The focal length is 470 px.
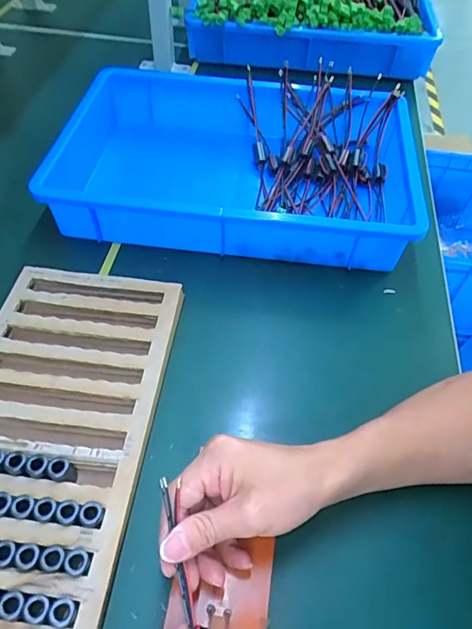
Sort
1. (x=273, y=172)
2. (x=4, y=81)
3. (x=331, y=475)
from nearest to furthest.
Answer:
(x=331, y=475)
(x=273, y=172)
(x=4, y=81)

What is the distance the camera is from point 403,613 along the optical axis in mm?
354

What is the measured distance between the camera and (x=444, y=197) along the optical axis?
1.214 m

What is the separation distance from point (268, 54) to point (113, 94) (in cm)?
26.5

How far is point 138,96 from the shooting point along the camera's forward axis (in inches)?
25.64

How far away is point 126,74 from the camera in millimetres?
634

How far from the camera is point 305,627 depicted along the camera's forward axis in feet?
1.118

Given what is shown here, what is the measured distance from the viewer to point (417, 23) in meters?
0.704

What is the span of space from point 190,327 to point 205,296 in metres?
0.051

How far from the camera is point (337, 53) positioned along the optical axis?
2.469ft

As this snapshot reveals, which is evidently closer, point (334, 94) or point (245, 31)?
point (334, 94)

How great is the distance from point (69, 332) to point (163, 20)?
1.764 feet

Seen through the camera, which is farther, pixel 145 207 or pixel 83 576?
pixel 145 207

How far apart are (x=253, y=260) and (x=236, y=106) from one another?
0.788ft

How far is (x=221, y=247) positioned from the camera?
1.768ft

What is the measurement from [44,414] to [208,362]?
15.7 centimetres

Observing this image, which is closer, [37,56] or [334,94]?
[334,94]

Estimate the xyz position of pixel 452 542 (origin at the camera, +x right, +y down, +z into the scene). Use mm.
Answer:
(175, 185, 379)

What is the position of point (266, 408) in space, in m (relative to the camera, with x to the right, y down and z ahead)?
(0.029, 0.089, 0.446)

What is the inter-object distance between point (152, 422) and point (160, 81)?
473mm

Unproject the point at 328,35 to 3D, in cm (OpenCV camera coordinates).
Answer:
(14.2, -42.7, 71.6)

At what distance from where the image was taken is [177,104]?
2.154 feet

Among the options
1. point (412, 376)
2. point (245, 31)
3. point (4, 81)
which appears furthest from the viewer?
point (4, 81)
